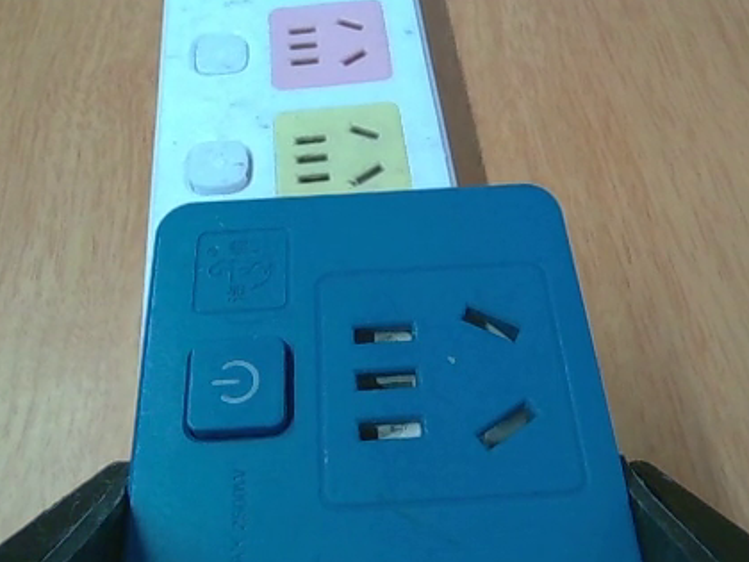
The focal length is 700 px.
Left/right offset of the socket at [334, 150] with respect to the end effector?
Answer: left: 0.5in
